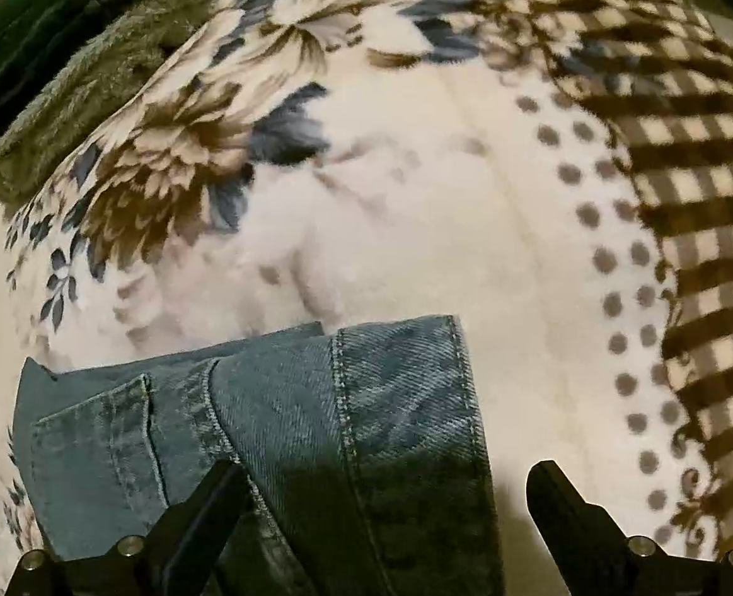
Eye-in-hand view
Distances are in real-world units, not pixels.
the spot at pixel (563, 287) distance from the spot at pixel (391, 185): 9cm
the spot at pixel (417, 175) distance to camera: 17cm
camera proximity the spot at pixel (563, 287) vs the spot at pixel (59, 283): The spot at pixel (563, 287)
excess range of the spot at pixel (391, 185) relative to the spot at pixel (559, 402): 3cm
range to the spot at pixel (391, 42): 20cm
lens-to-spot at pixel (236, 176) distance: 20cm
